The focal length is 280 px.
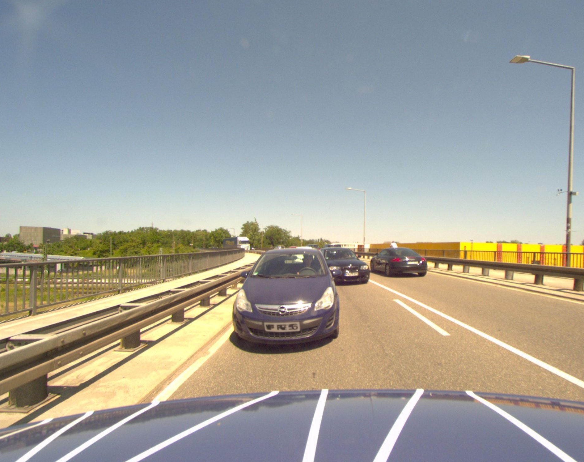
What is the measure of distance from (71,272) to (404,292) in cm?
887

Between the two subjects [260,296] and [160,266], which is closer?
[260,296]

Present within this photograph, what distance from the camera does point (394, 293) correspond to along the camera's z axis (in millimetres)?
8924

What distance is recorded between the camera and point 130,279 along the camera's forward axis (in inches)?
340

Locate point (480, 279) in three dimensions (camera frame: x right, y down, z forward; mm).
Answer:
(7803, 1989, 10612)

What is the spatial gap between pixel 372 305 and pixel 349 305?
25.3 inches

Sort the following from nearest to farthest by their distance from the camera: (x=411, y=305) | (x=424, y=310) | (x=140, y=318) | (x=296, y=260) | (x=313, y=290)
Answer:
(x=140, y=318), (x=313, y=290), (x=296, y=260), (x=424, y=310), (x=411, y=305)

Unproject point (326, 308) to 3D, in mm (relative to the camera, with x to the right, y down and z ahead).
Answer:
(538, 1157, 4094)

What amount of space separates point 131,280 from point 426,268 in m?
10.4

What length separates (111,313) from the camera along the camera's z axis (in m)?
6.65

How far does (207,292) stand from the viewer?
5920 mm

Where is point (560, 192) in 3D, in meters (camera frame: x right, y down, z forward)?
(11.19, -1.62, 10.52)

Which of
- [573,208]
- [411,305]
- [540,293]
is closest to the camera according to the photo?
[411,305]

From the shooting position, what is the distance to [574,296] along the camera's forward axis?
6735mm

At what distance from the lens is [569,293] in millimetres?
7189

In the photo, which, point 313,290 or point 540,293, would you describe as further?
point 540,293

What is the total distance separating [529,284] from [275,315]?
33.7 feet

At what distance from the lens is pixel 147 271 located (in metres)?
9.34

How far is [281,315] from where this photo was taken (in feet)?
12.6

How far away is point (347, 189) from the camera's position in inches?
1420

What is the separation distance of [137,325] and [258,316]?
4.77 feet

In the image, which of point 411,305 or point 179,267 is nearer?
point 411,305

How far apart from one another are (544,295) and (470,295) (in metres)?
1.94
